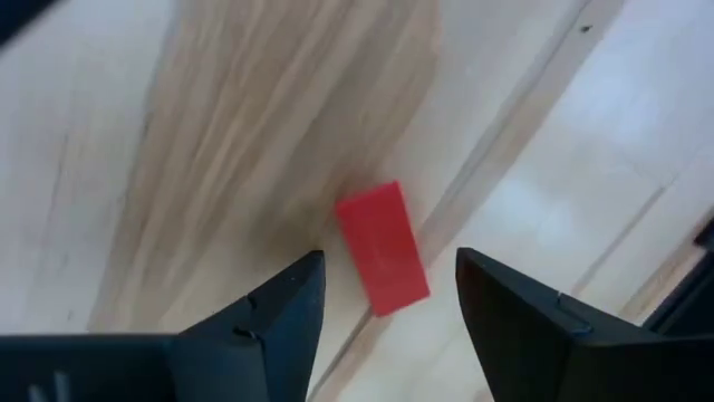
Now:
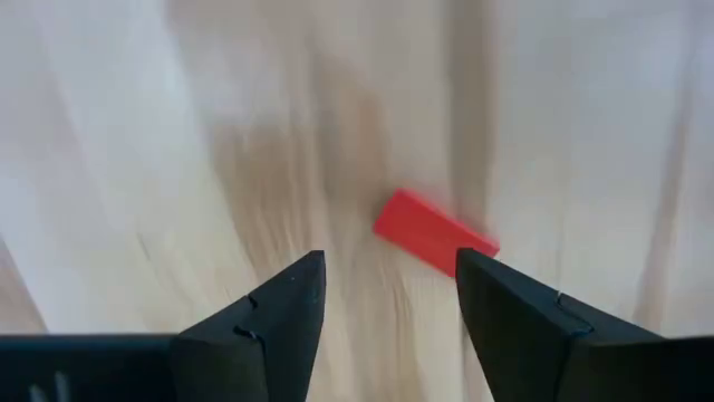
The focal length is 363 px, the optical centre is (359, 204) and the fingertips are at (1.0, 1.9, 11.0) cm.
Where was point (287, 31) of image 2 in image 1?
out of view
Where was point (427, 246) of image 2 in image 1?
[380, 276]
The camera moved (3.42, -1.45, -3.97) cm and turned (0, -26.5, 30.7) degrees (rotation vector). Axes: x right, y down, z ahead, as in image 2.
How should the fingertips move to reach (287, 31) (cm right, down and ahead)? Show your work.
Same point in image 1: out of view, so can't triangulate
Depth by eye ≈ 11.8 cm
Right of the camera = (x − centre x) × depth / focal length = (287 − 359) × 11.8 / 363 = -2.3 cm
Down from the camera = (y − centre y) × depth / focal length = (31 − 204) × 11.8 / 363 = -5.6 cm
From the fingertips = (right, down, depth) − fingertips = (-2.3, -5.6, 11.8) − (1.0, 1.9, 11.0) = (-3.3, -7.5, 0.8) cm
Between the fingers? no
